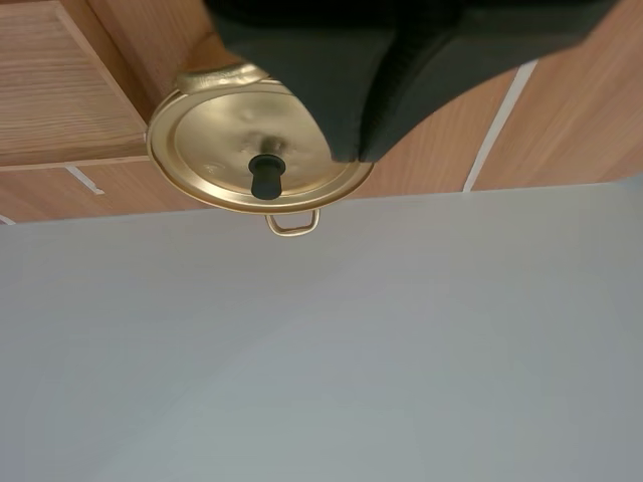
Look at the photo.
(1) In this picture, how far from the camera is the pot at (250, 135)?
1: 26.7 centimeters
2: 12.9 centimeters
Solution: 1
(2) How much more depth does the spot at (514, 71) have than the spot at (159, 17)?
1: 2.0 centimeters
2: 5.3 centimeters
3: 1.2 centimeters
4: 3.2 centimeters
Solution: 2
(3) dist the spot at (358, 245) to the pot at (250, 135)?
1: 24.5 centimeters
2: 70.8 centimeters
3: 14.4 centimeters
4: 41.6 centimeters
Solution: 1
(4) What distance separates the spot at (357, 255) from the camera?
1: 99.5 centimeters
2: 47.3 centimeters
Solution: 2
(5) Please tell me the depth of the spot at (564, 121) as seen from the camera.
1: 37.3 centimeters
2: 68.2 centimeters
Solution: 1
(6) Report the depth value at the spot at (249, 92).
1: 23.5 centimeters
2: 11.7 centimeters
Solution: 1
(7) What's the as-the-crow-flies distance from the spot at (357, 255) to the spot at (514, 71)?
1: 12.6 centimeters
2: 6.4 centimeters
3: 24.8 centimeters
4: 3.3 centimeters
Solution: 3
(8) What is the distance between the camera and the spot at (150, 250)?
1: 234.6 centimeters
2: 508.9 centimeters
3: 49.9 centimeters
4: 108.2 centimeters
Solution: 3
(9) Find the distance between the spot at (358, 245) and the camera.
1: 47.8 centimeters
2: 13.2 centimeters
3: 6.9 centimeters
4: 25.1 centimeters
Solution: 1
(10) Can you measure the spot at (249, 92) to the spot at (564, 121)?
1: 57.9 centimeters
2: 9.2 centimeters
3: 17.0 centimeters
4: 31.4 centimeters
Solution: 4
